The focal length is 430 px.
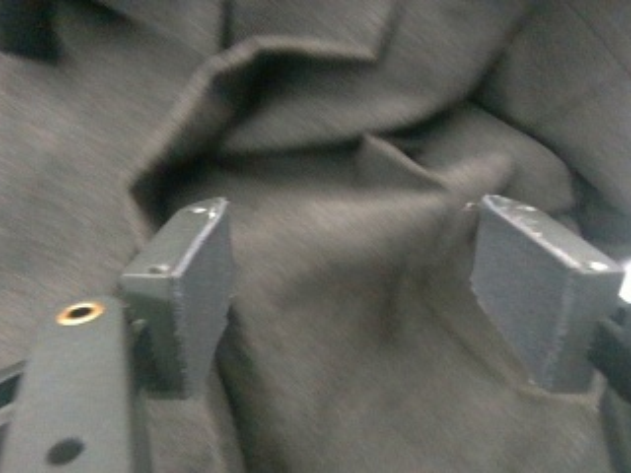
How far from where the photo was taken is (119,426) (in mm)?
52

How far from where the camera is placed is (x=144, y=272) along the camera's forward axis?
0.074m

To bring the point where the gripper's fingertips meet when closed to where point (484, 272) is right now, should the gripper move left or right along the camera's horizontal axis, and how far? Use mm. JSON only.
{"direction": "right", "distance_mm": 33}

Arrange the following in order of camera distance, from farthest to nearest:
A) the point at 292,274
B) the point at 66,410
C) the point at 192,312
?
1. the point at 292,274
2. the point at 192,312
3. the point at 66,410

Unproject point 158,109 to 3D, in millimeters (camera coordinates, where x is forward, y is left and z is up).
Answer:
(171, 62, 51)

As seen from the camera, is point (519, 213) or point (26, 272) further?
point (26, 272)

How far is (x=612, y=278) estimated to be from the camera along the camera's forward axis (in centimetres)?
7.3

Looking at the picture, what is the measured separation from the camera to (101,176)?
0.172m

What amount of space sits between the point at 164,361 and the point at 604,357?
79 millimetres

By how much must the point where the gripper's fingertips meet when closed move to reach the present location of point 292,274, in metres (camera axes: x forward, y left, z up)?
(0.048, 0.019, -0.008)

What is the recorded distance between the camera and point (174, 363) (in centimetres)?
8.0

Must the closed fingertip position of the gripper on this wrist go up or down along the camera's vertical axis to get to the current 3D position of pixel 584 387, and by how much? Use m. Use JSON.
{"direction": "down", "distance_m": 0.023}

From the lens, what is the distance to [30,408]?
55 millimetres

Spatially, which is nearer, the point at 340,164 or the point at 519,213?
the point at 519,213

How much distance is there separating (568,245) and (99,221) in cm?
16.2

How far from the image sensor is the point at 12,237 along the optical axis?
0.172 meters

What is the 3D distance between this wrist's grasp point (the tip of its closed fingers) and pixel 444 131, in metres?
0.093

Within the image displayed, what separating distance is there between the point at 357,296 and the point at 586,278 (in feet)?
0.326

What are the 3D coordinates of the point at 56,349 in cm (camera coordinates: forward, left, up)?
(6.5, 3.9, -1.7)

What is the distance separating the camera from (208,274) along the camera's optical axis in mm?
87

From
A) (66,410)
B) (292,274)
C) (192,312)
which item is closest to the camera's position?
(66,410)

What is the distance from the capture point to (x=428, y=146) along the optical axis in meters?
0.177

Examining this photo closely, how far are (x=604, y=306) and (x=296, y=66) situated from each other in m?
0.136

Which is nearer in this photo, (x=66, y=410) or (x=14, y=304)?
(x=66, y=410)

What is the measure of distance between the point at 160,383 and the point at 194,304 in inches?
0.65

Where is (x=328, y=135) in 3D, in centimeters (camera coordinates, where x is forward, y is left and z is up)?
(17.1, -0.5, 4.0)

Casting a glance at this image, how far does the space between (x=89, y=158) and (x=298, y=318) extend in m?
0.105
